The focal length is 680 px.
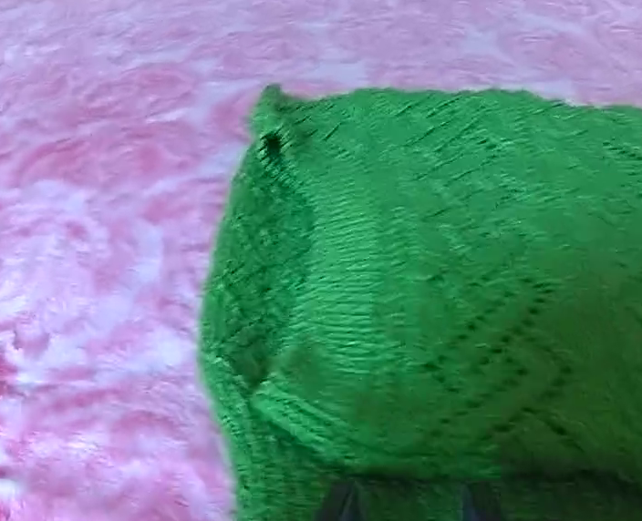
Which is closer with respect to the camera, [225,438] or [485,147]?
[225,438]

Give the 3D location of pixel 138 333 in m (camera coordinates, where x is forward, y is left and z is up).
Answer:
(0.262, 0.072, -0.027)

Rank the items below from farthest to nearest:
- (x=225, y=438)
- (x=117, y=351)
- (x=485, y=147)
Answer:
(x=485, y=147) > (x=117, y=351) > (x=225, y=438)

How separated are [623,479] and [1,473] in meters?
0.194

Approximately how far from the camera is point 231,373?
0.227 metres

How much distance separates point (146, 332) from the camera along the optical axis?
0.262 metres

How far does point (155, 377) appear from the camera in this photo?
24.2 centimetres

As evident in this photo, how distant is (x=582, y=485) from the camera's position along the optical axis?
6.56 inches

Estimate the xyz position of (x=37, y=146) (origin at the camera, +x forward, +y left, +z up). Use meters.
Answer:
(0.422, 0.188, 0.078)

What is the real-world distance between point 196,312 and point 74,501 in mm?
96

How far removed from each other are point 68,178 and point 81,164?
0.061 feet

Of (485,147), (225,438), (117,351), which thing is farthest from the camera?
(485,147)

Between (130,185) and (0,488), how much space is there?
204mm

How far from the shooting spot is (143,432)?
0.724 ft

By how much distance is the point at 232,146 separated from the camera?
40.8 cm

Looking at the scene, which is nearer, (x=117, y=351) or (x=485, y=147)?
(x=117, y=351)

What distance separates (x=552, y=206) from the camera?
26.6 centimetres

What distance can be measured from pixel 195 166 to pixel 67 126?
5.09 inches

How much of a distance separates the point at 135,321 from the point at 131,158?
0.163 meters

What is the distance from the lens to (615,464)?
16.4 cm

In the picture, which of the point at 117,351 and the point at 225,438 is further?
the point at 117,351

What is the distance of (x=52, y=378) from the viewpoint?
0.240 m

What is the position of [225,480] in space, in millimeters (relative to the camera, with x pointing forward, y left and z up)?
(205, 31, -68)
